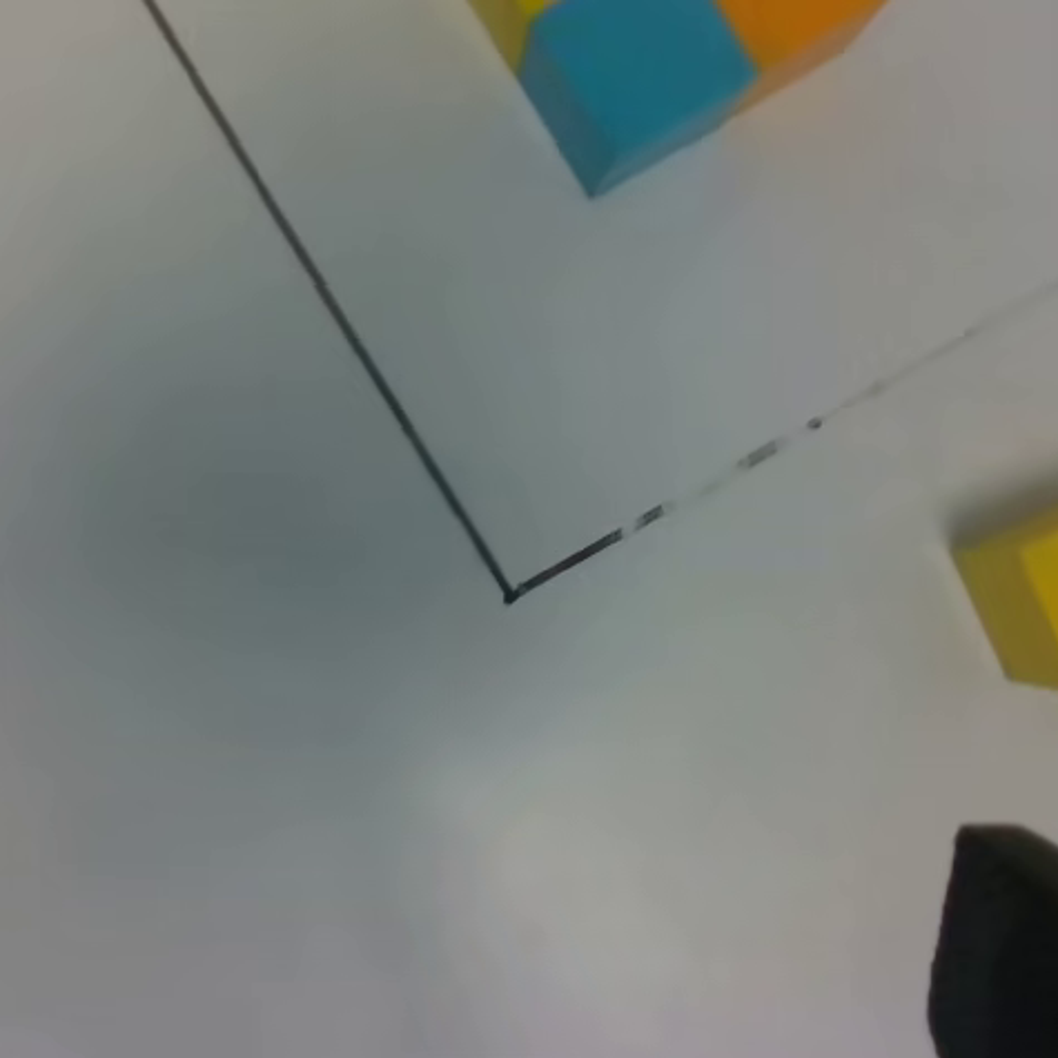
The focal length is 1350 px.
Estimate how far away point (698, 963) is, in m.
0.368
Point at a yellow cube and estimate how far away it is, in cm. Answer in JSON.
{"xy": [1041, 578], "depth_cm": 33.7}
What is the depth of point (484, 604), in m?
0.369
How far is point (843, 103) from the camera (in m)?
0.376
